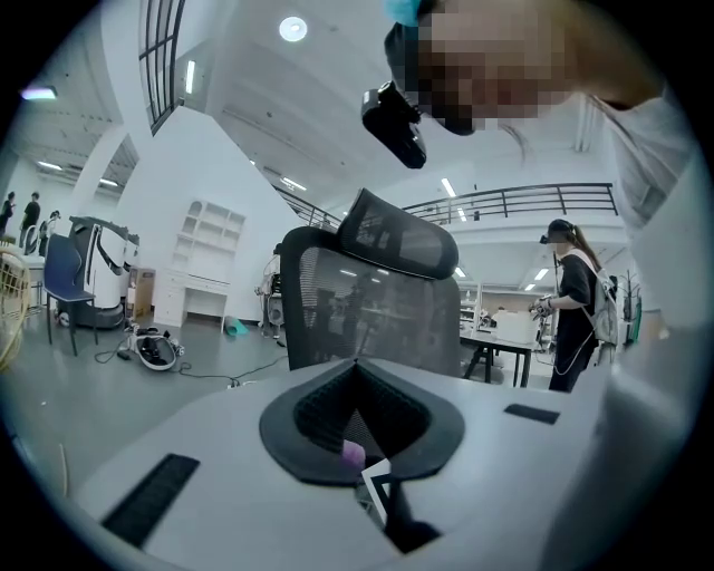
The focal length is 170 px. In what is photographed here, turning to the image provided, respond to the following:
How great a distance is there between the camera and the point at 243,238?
7.975 feet

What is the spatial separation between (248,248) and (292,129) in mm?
4686

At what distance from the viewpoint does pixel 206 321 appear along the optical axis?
6.878 ft

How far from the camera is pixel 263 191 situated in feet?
8.514

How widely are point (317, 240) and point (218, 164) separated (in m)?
3.318

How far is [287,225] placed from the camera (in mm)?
3054

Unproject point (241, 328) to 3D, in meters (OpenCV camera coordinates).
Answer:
(-1.683, 0.709, 2.134)

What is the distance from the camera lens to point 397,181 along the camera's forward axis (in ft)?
16.129

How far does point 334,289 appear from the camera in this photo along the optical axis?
297 millimetres

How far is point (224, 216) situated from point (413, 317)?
3.011 metres

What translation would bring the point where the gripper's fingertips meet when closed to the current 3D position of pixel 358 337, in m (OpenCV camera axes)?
(-0.004, 0.055, 0.198)

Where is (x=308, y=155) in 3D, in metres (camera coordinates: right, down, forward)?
(-1.776, -4.613, 5.260)

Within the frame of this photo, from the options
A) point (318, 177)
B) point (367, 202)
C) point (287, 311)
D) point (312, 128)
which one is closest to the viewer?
point (287, 311)

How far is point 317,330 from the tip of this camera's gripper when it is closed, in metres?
0.175

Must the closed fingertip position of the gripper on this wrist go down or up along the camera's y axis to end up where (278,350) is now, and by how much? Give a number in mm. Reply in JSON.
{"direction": "down", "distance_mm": 822}

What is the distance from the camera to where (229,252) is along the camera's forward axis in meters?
2.262

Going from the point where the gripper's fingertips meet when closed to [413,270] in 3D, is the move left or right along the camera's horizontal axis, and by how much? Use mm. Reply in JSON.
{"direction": "right", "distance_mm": 127}

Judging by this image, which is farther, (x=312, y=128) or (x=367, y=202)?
(x=312, y=128)

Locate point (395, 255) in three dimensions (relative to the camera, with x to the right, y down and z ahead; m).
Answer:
(0.086, -0.054, 0.365)

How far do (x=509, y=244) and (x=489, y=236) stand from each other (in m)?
0.419

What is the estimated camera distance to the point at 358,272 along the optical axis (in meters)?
0.328

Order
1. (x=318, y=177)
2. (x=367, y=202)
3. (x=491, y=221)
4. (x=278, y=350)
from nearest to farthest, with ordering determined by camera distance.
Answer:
(x=367, y=202) < (x=278, y=350) < (x=491, y=221) < (x=318, y=177)

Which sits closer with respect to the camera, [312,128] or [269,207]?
[269,207]

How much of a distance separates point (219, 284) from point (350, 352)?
2.165 m

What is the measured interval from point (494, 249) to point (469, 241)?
0.598m

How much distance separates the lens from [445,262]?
0.398m

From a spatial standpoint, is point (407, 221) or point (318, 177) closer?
point (407, 221)
